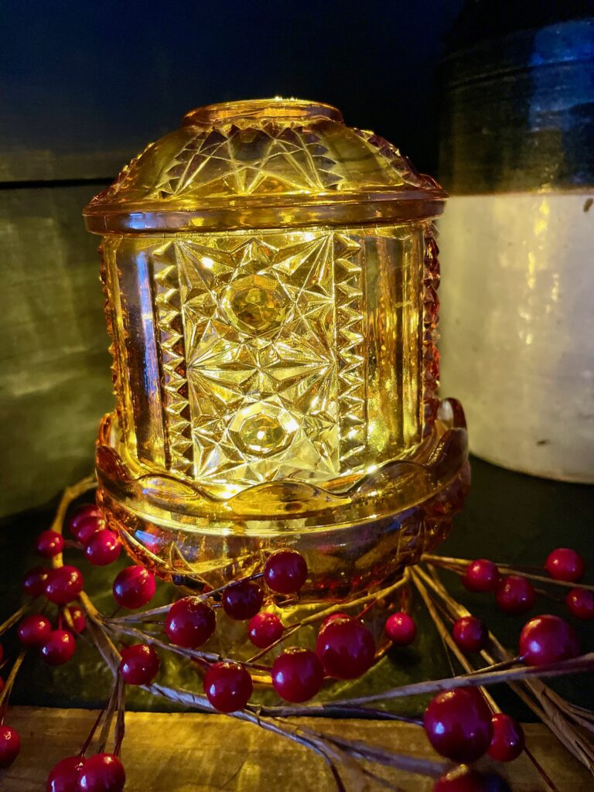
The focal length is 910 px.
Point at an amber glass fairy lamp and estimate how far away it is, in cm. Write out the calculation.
Position in the image: (274, 353)
Opposite edges: (251, 103), (302, 598)
Apparent span = √((302 − 251)² + (598 − 103)²) = 498 px
Physical span ≈ 14.6 cm
Depth = focal length × physical span ÷ apparent span = 910 × 14.6 ÷ 498 = 26.7 cm
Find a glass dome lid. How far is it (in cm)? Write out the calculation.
Position in the image: (262, 174)
Opposite edges: (85, 209), (430, 177)
Apparent span = √((430 − 85)² + (209 − 177)²) = 346 px
Physical span ≈ 9.9 cm
Depth = focal length × physical span ÷ apparent span = 910 × 9.9 ÷ 346 = 26.0 cm
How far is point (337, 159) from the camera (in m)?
0.26
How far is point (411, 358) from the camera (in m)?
0.28
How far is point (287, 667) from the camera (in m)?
0.23
